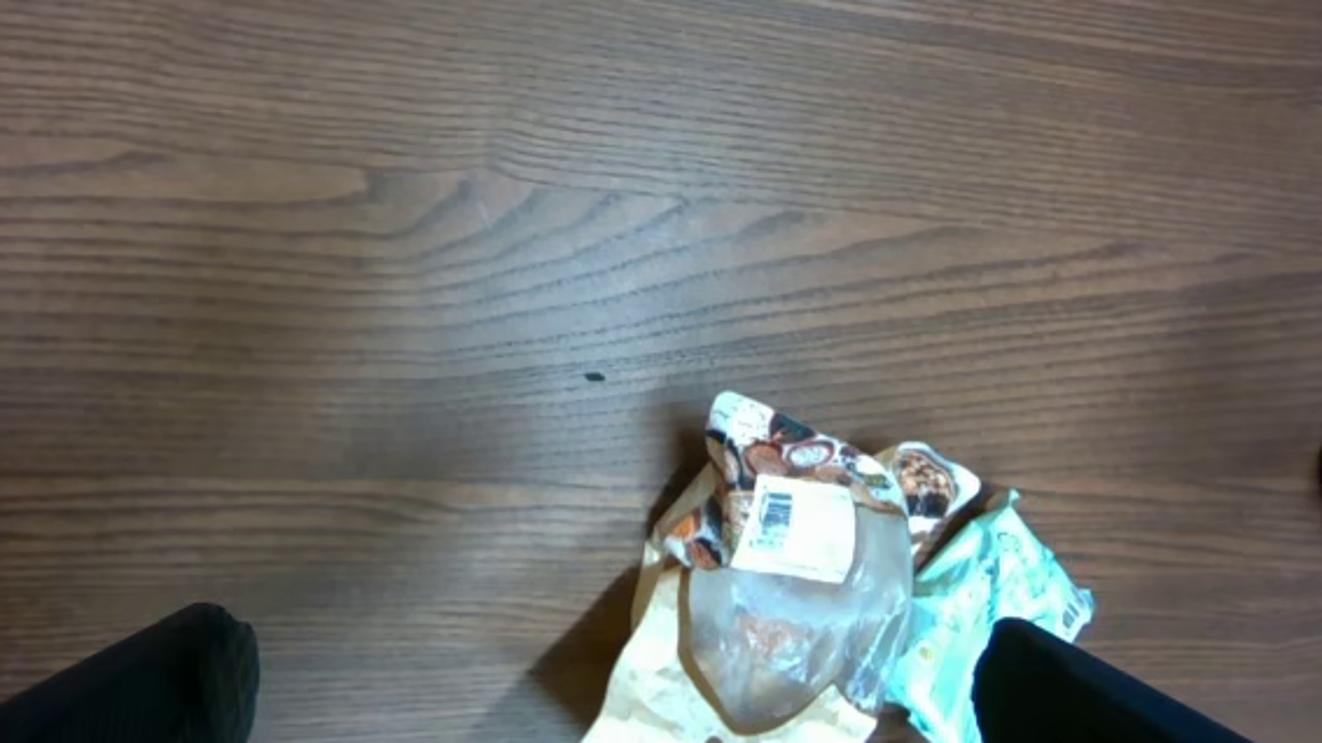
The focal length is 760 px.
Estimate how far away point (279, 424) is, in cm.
29.5
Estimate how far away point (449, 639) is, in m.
0.314
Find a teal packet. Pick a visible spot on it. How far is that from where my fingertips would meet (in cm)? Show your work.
Where the fingertips would meet: at (602, 652), depth ≈ 9.5 cm
Teal packet: at (993, 578), depth ≈ 34.9 cm
Ahead = object depth - fingertip depth = 34.9 - 9.5 = 25.4 cm
Right of the fingertips ≈ 17.8 cm
Down from the fingertips ≈ 5.6 cm
Total distance = sqrt(ahead^2 + right^2 + down^2) = sqrt(25.4^2 + 17.8^2 + 5.6^2) = 31.5 cm
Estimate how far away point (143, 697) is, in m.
0.077
